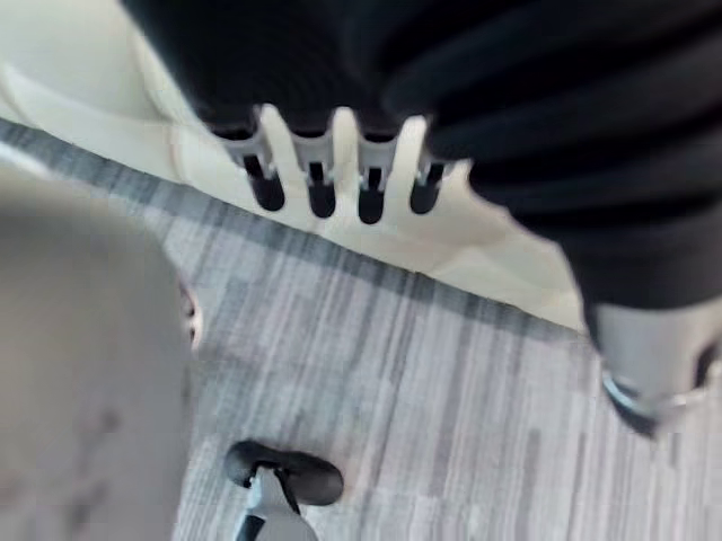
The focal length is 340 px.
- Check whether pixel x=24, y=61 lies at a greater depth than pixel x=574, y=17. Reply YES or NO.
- YES
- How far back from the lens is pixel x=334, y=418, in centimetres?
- Its depth is about 61.0cm.
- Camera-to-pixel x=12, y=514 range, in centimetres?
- It's about 9.9cm away.
